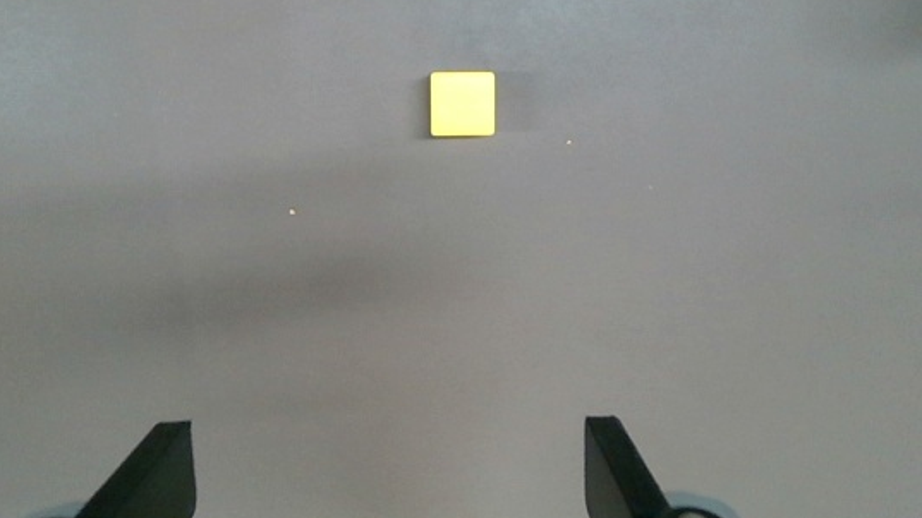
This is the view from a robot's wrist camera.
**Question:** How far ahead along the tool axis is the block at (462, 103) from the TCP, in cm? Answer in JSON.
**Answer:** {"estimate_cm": 36.6}

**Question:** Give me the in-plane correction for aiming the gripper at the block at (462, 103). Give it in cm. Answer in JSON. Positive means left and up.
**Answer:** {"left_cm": -3.7, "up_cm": 8.5}

